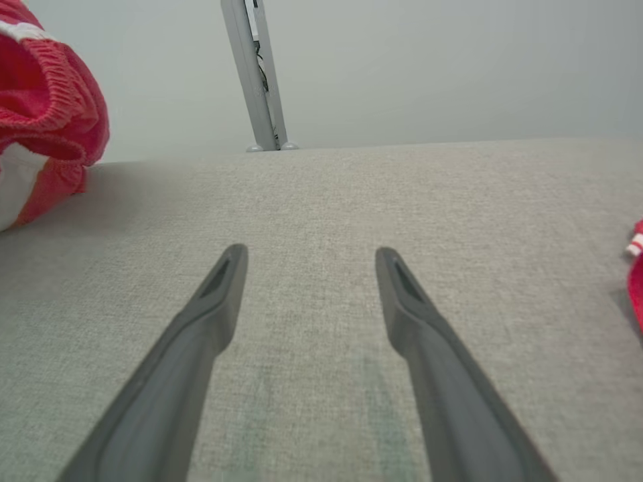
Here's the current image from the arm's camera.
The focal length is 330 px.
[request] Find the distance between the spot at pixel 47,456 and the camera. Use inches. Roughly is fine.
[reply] 5in from the camera.
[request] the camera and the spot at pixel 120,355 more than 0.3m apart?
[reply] Nope.
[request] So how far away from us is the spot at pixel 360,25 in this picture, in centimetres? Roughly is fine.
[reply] 49cm, roughly.
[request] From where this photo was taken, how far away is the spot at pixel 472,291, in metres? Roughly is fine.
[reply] I'd say 0.17m.
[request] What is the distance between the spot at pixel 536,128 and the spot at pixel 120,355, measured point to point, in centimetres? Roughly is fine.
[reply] Approximately 65cm.
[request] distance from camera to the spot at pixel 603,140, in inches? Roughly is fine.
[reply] That's 12in.
